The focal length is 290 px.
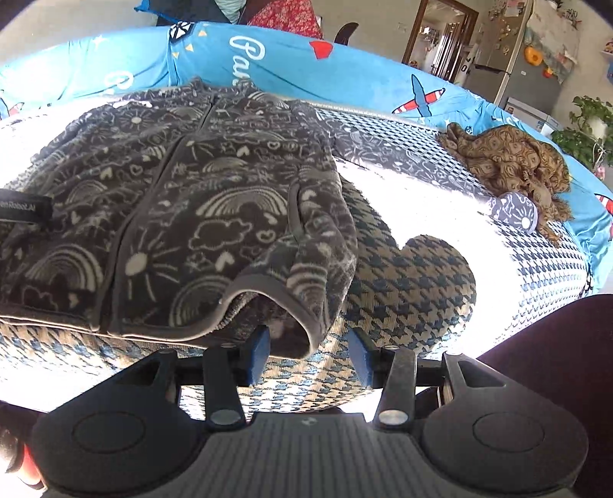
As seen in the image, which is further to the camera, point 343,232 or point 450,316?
point 450,316

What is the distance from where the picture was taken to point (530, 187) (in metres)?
0.40

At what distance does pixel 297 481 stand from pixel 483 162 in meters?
0.62

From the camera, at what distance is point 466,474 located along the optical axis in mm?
36

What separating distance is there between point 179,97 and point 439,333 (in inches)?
20.87

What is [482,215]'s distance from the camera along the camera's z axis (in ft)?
1.18

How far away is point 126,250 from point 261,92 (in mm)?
417

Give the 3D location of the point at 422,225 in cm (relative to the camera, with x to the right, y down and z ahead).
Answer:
(12.7, -4.5, 29.7)

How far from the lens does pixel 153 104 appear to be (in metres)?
0.38

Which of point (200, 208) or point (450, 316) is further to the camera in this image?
point (450, 316)

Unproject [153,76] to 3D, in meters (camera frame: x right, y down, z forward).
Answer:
(-0.333, -0.408, 0.447)

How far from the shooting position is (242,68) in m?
0.50

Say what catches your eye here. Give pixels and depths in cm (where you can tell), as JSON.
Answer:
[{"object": "jacket", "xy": [184, 199], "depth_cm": 21.4}, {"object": "plant", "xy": [586, 130]}, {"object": "crumpled brown patterned cloth", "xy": [510, 161], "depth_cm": 44.5}, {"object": "blue cushion", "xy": [345, 73], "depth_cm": 56.8}, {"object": "fridge", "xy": [510, 65], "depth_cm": 129.7}]

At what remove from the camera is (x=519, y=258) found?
1.035 ft

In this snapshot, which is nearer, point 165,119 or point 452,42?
point 165,119

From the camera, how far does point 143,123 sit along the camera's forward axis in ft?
1.11

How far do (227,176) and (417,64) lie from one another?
5.11 meters

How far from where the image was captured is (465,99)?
2.187ft
